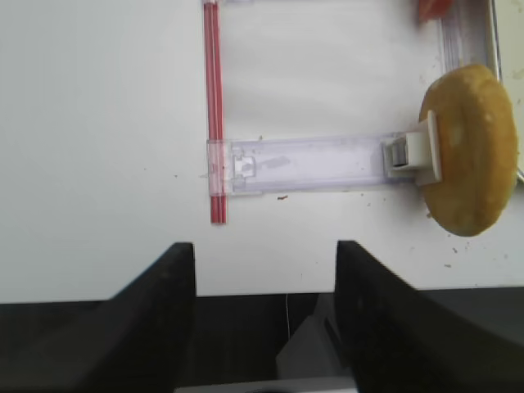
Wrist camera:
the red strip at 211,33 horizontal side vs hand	Left.
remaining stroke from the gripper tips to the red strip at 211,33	7.9 inches.
